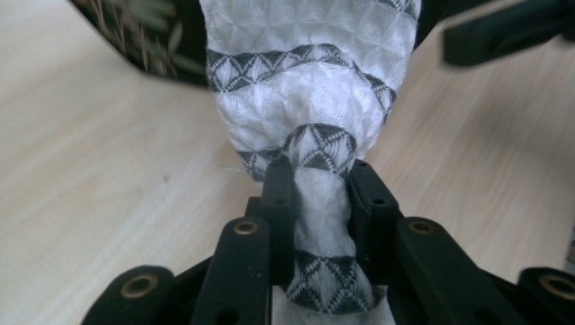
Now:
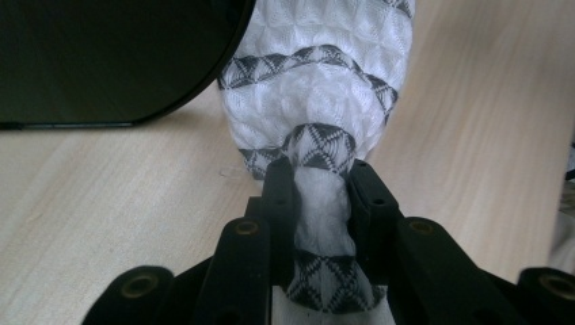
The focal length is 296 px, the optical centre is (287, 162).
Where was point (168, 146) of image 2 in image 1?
hidden
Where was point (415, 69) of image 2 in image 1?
[471, 115]
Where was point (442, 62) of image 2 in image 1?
[490, 115]
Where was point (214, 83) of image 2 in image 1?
hidden
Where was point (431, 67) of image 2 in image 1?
[482, 116]
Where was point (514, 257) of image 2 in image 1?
[537, 259]
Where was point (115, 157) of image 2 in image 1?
hidden
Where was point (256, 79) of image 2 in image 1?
moved
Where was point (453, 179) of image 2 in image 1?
[493, 192]
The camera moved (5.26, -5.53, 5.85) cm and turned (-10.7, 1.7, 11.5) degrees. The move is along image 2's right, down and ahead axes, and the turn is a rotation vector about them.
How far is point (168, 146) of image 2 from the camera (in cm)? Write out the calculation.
Same point in image 1: hidden, so can't triangulate
Depth by eye ≈ 12.7 cm
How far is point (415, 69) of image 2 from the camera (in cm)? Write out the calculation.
Same point in image 1: (471, 115)
Lens distortion: small
Corrected for the turn = (471, 115) rotated by (10.7, -1.7, -11.5) degrees = (451, 20)
Parallax in y = 20 - 69 = -49 px
Pixels from centre = 20 - 162 = -142 px
Depth = (focal length × move down - pixels from centre × move ahead) / parallax = (296 × (-5.53) - (-142) × 5.85) / (-49) = (-1636.88 - (-830.7)) / (-49) = -806.18 / (-49) = 16.5 cm
